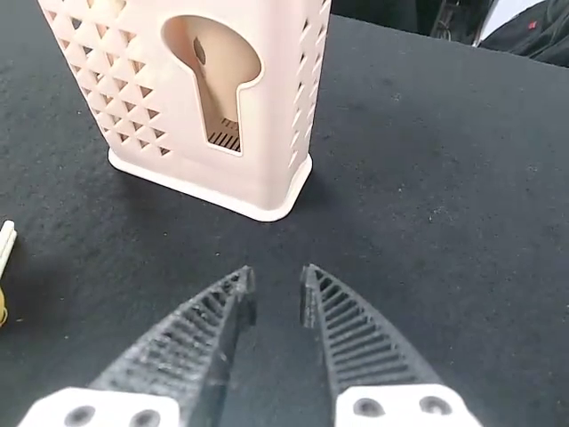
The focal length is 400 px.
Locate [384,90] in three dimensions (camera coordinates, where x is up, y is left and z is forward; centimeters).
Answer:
(10.3, -9.2, 35.6)

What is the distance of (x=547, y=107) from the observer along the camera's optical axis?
1.149 ft

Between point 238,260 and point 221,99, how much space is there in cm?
9.6

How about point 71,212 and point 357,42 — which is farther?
point 357,42

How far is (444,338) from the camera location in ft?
0.74

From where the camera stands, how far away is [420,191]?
288 millimetres

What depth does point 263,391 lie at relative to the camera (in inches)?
8.17

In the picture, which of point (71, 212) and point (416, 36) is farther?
point (416, 36)

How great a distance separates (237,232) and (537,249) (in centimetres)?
19.3

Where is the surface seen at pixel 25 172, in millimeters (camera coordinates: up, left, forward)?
(25, 178, 285)

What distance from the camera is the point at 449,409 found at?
0.250 feet

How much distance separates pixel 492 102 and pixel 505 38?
868mm

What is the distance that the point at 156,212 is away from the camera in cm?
26.6

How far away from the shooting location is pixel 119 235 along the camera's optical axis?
25.5cm

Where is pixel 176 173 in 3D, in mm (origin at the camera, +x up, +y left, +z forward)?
(23, 71, 278)

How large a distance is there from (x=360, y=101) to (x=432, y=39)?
130 millimetres

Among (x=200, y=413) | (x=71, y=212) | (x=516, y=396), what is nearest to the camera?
(x=200, y=413)

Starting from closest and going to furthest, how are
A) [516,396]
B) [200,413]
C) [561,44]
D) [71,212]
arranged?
1. [200,413]
2. [516,396]
3. [71,212]
4. [561,44]

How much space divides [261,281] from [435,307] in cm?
10.3

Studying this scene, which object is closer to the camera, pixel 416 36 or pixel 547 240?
pixel 547 240

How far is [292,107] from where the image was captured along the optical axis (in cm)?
21.1

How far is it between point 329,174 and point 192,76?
0.423 ft

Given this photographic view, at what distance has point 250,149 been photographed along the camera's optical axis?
232mm
